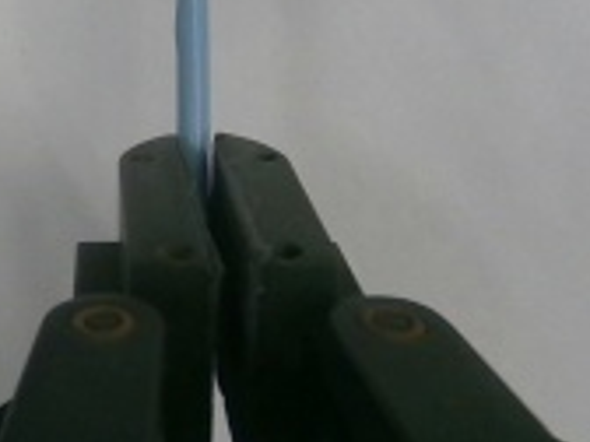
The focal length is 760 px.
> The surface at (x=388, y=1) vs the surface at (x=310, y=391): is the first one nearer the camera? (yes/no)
No
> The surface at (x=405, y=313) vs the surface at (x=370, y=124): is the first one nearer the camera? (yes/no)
Yes
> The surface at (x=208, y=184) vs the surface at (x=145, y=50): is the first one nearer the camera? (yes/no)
Yes
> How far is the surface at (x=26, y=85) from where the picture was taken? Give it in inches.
5.4 in
